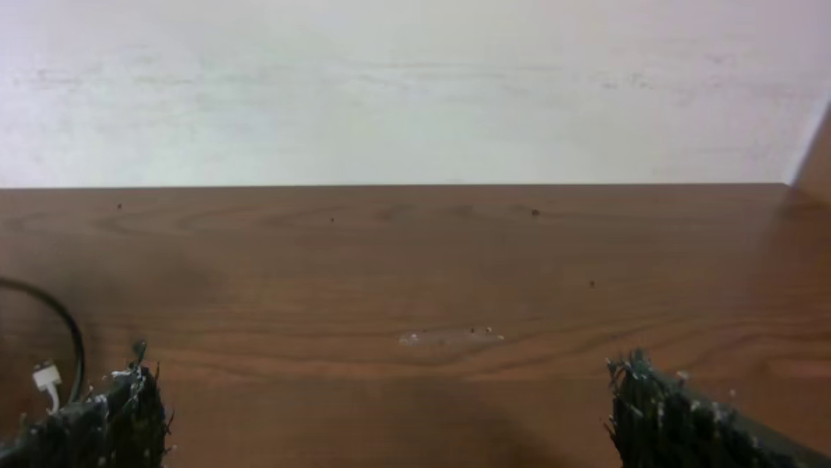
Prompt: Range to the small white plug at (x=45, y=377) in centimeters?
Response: Looking through the camera, the small white plug at (x=45, y=377) is about 33.1 cm away.

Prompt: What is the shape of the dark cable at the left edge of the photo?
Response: A curved arc

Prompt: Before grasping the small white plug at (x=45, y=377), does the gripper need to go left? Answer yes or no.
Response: Yes.

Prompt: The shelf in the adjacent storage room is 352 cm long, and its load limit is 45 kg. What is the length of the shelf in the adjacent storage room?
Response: The shelf in the adjacent storage room is 352 cm long.

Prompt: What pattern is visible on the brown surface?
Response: A wood grain pattern

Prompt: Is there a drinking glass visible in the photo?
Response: No, there is no drinking glass visible in the photo.

